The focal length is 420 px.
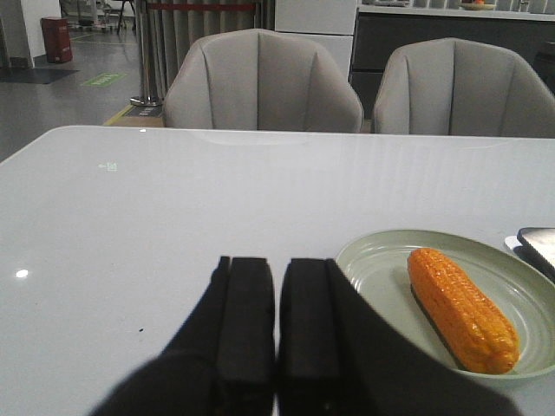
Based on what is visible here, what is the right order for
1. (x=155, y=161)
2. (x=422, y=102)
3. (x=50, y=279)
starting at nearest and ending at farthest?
(x=50, y=279)
(x=155, y=161)
(x=422, y=102)

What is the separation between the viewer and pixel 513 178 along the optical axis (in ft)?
2.248

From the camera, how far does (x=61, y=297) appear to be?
1.259 feet

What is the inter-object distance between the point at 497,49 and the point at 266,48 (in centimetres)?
62.1

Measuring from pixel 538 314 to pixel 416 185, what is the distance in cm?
30.0

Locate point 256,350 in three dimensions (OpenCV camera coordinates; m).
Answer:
(-0.004, 0.030, 0.078)

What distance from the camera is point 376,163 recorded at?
2.385 ft

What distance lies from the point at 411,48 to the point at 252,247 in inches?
36.14

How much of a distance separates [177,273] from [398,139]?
584mm

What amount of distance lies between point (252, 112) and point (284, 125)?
9.1 cm

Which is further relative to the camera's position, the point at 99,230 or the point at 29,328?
the point at 99,230

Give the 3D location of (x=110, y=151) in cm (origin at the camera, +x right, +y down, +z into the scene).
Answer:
(-28.4, -6.3, 72.3)

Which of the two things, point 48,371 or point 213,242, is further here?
point 213,242

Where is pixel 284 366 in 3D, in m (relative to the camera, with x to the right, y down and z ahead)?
(0.001, 0.033, 0.079)

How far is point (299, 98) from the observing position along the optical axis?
43.83 inches

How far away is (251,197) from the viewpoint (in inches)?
23.14

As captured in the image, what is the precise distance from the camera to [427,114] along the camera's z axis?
1.160m

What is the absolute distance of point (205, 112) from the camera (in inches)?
41.98

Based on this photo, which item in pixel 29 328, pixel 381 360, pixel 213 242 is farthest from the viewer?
pixel 213 242

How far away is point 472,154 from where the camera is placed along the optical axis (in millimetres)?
789

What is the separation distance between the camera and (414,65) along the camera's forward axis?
1141mm

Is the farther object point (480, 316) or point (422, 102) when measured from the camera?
point (422, 102)

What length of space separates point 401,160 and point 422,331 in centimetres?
44.0
